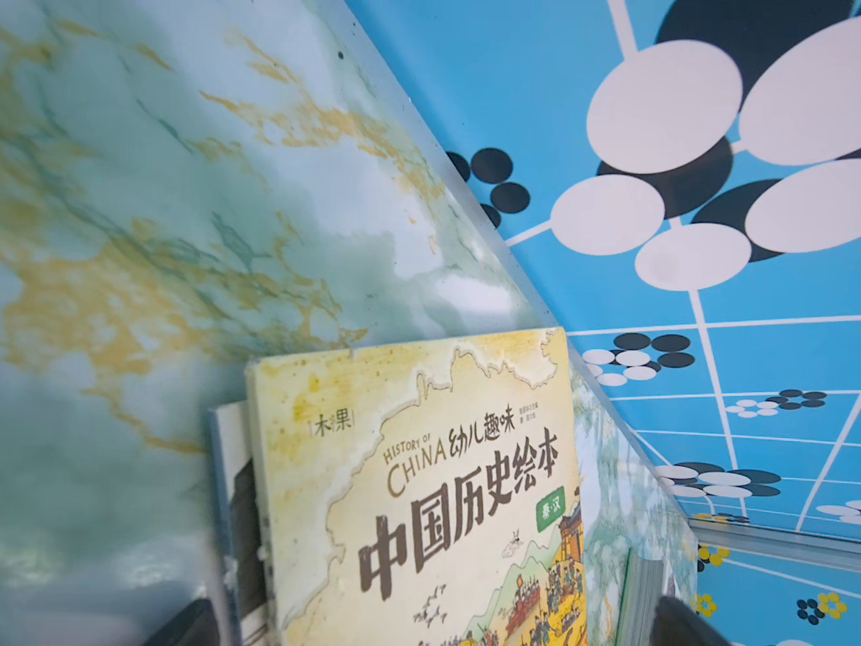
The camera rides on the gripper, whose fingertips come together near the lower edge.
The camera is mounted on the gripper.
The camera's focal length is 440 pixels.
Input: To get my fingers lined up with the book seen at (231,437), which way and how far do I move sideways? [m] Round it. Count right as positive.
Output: -0.04
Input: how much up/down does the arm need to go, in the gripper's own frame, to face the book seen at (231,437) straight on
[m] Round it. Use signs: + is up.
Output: +0.03
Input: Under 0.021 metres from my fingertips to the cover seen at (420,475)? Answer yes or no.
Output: no
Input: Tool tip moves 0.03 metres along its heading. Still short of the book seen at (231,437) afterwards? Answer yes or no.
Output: no
